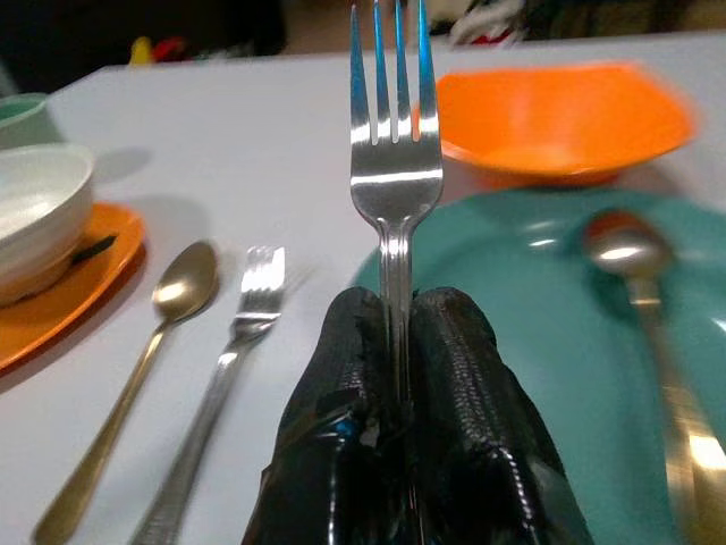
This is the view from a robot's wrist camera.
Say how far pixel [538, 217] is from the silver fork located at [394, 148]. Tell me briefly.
18.0 cm or so.

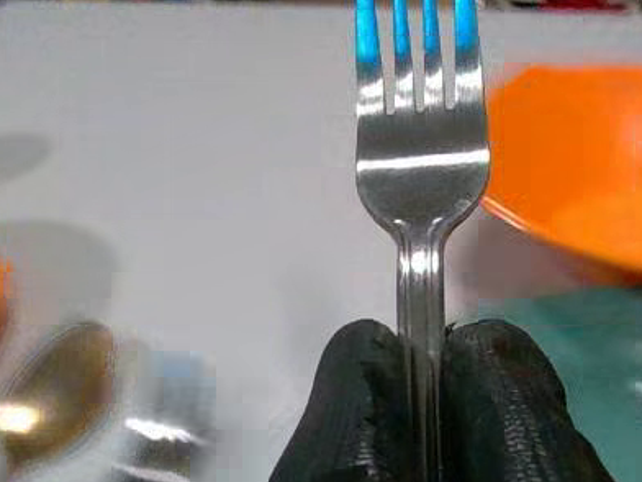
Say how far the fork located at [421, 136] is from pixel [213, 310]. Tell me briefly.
20.1 cm or so.

